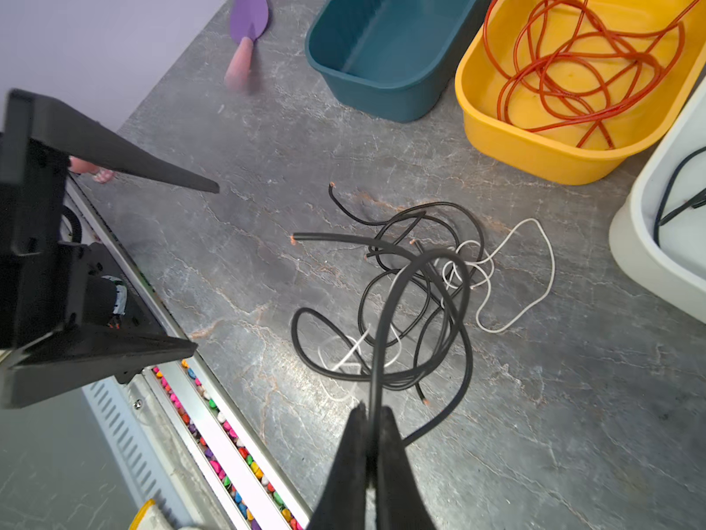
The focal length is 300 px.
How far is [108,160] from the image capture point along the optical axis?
15.8 cm

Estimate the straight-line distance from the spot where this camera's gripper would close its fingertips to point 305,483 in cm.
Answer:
23.2

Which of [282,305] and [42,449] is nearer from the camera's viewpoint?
[282,305]

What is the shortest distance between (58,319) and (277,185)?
23.8 centimetres

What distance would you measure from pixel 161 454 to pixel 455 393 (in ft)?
1.019

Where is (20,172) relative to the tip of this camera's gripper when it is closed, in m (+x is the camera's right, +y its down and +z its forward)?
(-0.153, -0.086, 0.044)

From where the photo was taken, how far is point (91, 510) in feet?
1.114

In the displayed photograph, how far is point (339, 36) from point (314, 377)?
37.5 centimetres

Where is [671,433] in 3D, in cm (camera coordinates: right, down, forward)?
(22.9, 11.3, 20.4)

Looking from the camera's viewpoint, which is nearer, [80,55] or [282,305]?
[282,305]

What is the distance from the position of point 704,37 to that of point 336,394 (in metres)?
0.399

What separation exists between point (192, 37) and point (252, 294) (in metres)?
0.472

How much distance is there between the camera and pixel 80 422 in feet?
1.230

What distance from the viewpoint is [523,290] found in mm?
256

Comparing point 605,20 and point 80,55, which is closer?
point 605,20

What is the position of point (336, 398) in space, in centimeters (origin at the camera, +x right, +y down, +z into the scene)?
(-1.5, 11.8, 28.6)

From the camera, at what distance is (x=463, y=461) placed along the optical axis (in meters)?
0.241

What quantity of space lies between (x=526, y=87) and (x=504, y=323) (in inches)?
8.98

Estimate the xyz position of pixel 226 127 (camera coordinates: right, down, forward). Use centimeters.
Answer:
(-18.1, -18.5, 43.2)

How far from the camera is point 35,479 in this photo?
1.222 ft

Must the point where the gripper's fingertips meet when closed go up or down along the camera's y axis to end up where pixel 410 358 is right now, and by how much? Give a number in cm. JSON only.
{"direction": "down", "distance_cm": 3.3}

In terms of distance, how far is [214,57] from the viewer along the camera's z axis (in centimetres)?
48.5

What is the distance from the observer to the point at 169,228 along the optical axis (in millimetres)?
416

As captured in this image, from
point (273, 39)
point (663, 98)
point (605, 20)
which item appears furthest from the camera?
point (273, 39)

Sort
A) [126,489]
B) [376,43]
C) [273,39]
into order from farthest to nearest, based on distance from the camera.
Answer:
[273,39], [376,43], [126,489]

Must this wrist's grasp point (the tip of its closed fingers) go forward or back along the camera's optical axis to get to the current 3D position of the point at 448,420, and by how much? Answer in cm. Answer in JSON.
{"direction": "forward", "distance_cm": 15.6}

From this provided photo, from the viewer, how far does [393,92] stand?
0.283 meters
